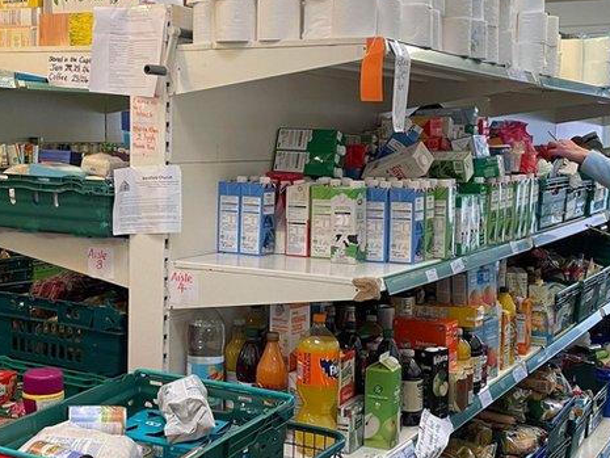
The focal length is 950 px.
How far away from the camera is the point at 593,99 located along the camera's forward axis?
5016mm

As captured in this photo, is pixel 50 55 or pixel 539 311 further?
pixel 539 311

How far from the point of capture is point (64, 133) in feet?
20.0

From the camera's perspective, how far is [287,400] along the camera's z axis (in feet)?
6.89

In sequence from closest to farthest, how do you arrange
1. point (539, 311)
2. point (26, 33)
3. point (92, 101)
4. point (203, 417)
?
point (203, 417) < point (26, 33) < point (539, 311) < point (92, 101)

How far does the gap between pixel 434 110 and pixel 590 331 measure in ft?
10.4

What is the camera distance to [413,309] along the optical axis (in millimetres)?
3169

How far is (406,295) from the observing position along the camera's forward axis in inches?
126

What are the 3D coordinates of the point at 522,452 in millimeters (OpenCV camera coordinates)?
(891, 915, 3949)

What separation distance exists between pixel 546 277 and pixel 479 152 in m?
1.32

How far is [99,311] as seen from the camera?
8.70 ft

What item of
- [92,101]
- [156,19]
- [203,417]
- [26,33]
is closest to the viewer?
[203,417]

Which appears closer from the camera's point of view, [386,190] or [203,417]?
[203,417]

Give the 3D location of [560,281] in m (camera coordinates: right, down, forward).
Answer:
(1.17, 0.24, 4.43)

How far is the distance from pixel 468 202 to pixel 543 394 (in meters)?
1.74

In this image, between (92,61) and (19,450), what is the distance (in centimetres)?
118

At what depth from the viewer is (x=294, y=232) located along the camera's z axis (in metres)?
2.71

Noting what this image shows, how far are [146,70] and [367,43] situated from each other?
0.59 meters

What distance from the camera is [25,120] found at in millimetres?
5789

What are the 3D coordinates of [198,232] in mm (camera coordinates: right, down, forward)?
(-298, 11, 2660)

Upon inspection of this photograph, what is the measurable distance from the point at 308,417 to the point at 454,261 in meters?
0.67

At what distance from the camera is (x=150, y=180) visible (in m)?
2.50

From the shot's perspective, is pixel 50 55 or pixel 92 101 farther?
pixel 92 101
